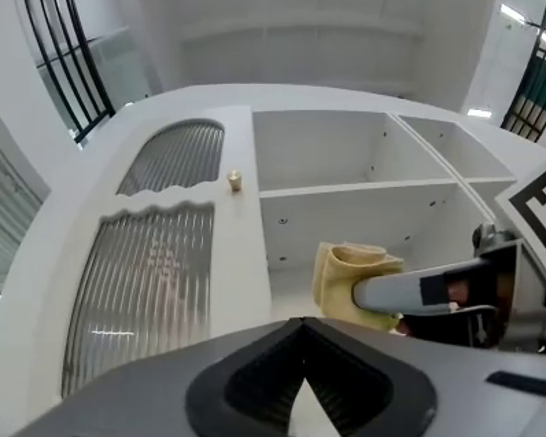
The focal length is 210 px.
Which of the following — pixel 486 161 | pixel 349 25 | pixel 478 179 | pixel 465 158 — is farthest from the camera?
pixel 349 25

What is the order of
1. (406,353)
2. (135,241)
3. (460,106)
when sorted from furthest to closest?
1. (460,106)
2. (135,241)
3. (406,353)

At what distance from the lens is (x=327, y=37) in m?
2.69

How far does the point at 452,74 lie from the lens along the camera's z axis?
8.690ft

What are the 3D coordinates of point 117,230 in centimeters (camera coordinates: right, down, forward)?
(-21.8, 1.7, 26.0)

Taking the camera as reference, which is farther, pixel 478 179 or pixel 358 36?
pixel 358 36

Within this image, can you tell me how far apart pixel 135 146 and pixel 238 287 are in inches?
15.31

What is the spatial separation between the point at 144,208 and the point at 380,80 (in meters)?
4.52

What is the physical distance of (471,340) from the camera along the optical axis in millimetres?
98

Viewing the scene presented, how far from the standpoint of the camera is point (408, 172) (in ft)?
1.52

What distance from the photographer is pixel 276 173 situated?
0.63 m

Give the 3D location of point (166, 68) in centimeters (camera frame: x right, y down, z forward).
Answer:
(-170.5, -228.9, 264.8)

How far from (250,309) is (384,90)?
15.263ft

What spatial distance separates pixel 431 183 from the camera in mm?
308

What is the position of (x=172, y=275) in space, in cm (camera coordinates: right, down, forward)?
(-11.1, 6.2, 21.6)

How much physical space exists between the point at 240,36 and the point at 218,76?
0.76 meters

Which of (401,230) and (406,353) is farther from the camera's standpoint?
(401,230)

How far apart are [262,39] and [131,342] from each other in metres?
3.95

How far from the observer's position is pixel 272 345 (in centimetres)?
8.0

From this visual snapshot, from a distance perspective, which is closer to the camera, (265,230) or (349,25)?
(265,230)

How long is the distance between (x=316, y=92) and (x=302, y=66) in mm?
2441

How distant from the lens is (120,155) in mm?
372

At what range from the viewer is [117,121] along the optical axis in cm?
152.7
